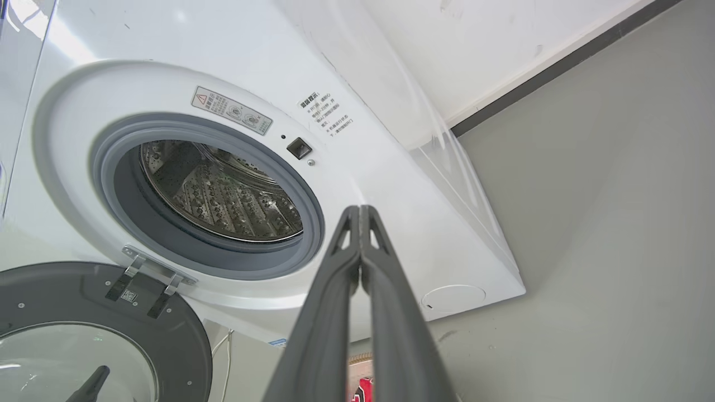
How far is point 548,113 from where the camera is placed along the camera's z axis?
730 millimetres

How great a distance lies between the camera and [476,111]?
880mm

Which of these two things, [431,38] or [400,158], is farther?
[431,38]

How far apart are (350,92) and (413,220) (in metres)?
0.188

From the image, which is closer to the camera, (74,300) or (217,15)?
(217,15)

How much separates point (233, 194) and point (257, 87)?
0.583 metres

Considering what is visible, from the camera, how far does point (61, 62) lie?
0.252 m

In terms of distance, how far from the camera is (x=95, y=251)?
0.473 m

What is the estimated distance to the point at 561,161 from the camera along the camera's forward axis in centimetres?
62.2

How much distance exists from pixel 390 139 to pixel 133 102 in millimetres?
285

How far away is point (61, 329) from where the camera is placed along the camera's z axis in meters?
0.416

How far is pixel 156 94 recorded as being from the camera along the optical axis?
0.287 metres

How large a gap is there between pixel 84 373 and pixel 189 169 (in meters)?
0.450

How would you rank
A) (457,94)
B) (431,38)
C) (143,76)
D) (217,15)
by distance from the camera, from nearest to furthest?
(217,15)
(143,76)
(431,38)
(457,94)

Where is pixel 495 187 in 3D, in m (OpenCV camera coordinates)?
(0.364, -0.027, 0.713)

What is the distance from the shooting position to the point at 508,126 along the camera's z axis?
811 mm

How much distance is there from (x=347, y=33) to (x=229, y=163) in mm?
609

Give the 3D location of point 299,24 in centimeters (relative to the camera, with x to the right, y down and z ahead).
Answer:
(-4.7, -14.5, 22.8)

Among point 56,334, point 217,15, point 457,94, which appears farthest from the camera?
point 457,94

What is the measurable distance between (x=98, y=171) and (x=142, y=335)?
0.310 meters

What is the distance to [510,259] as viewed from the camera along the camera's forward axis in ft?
1.701

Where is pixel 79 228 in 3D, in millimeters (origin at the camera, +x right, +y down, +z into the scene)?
(-462, 51, 441)

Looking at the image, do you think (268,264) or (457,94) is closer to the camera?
(268,264)
